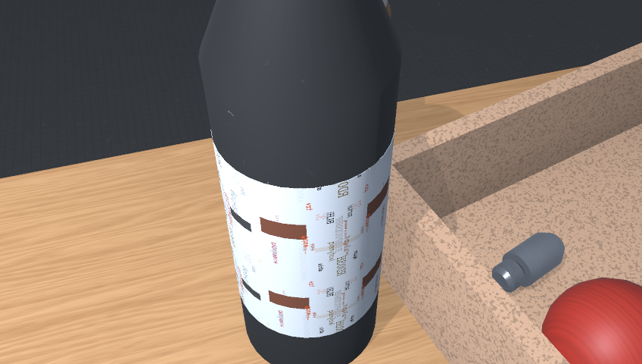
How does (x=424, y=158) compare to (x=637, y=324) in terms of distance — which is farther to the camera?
(x=424, y=158)

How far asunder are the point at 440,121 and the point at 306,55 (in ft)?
0.977

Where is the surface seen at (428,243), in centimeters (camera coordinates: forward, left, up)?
(33.1, -5.4, -3.0)

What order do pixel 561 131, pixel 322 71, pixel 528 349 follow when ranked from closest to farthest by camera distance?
pixel 322 71, pixel 528 349, pixel 561 131

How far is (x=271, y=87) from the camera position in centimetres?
22.0

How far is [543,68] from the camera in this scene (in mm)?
2040

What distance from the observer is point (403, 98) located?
194.8 centimetres

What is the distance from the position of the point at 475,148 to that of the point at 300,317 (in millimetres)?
154

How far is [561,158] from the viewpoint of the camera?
1.511 feet

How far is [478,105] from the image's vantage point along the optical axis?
1.670ft

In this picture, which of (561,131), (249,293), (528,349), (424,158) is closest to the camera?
(528,349)

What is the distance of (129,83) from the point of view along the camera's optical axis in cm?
200.9

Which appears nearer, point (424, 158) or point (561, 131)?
point (424, 158)

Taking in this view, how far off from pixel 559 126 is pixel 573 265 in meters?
0.091

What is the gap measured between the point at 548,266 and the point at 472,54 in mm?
1802

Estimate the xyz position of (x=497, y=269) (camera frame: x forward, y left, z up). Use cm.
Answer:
(38.1, -10.1, -5.0)

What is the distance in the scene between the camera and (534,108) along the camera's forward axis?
39.9 centimetres

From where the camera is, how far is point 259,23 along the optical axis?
0.698 feet

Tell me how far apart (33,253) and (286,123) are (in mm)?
263

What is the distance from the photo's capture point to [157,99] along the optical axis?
76.96 inches

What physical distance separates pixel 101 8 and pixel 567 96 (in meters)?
2.158

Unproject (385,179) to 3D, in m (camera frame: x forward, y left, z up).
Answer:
(0.277, -0.027, 0.001)

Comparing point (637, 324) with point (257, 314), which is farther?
point (257, 314)
